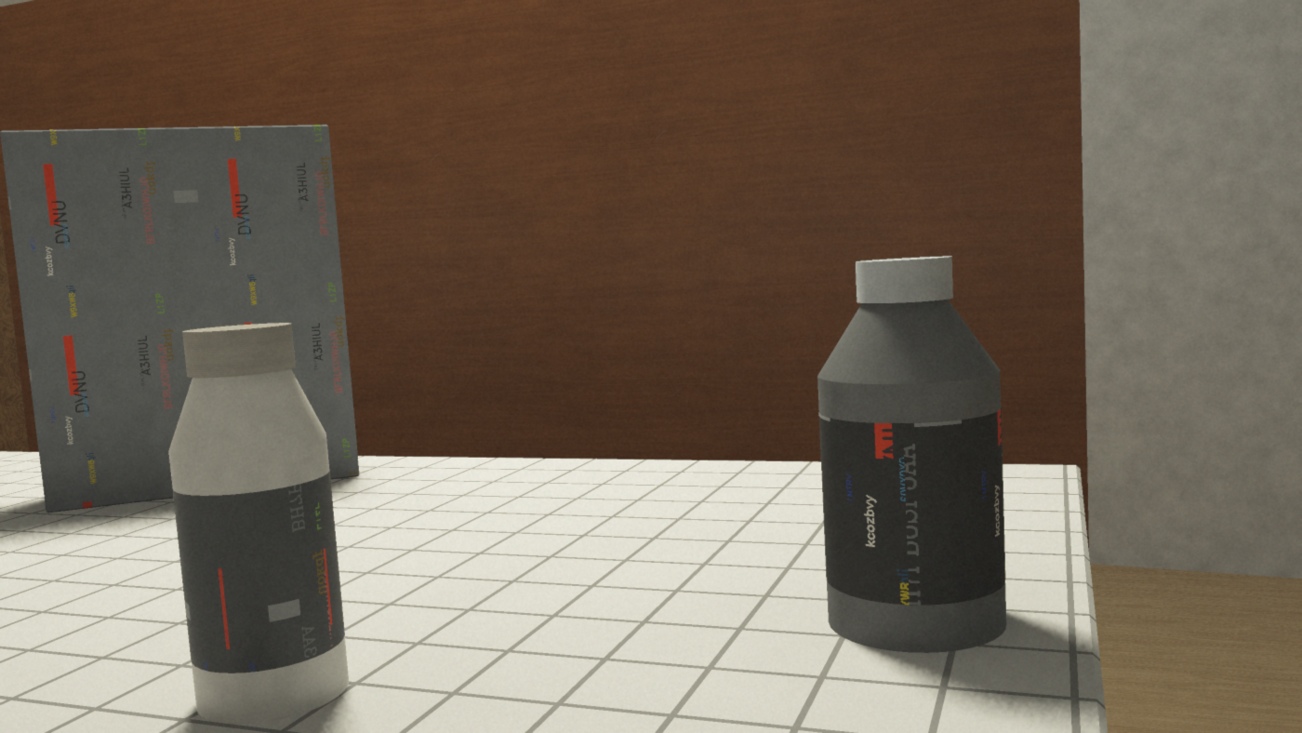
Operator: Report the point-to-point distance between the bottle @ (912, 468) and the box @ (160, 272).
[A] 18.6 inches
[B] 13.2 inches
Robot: A
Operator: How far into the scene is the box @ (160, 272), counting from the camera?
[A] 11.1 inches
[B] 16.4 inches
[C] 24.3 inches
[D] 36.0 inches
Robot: C
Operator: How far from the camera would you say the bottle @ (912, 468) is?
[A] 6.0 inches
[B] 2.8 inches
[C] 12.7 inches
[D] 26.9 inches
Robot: C
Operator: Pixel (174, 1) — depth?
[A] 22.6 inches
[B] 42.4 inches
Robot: B
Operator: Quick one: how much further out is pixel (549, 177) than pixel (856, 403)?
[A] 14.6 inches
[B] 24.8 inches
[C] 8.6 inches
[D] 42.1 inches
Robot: B
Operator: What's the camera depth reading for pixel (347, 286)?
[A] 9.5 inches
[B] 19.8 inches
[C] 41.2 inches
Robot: C
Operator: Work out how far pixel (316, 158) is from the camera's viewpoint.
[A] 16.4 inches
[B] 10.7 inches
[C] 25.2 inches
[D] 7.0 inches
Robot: C
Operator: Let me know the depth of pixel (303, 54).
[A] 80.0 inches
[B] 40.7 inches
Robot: B
